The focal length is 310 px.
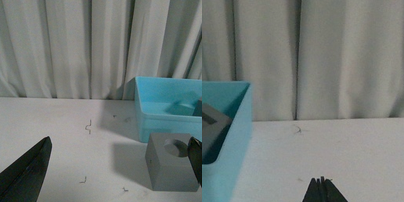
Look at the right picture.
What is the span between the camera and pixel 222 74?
0.573m

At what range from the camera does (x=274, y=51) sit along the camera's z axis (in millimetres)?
560

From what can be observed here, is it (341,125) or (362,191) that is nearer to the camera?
(362,191)

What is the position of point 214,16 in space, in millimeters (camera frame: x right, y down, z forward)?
(-149, -141, 520)

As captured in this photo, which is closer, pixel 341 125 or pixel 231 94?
pixel 231 94

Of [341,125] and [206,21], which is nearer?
[206,21]

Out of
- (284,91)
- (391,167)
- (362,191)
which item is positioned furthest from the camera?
(284,91)

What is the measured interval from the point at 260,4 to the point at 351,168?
0.309m

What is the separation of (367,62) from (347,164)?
0.196 m

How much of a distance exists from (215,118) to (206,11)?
180mm

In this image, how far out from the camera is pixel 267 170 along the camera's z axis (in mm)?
503

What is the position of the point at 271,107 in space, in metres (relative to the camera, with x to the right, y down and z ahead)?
(-0.062, 0.014, 0.617)

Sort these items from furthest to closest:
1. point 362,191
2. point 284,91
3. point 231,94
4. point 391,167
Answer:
point 284,91 > point 231,94 > point 391,167 > point 362,191

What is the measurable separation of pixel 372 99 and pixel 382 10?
0.563ft

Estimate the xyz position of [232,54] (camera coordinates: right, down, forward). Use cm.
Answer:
(-13.0, -8.5, 56.8)

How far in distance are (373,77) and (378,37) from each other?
0.261 feet

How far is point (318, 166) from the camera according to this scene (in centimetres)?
51.8

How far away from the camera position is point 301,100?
61.1 centimetres

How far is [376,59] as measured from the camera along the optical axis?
1.922 feet

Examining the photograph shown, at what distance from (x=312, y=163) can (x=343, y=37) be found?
22.1cm

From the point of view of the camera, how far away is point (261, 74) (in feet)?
1.889

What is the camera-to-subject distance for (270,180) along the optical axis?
48.5cm

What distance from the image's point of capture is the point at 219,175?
14.75 inches
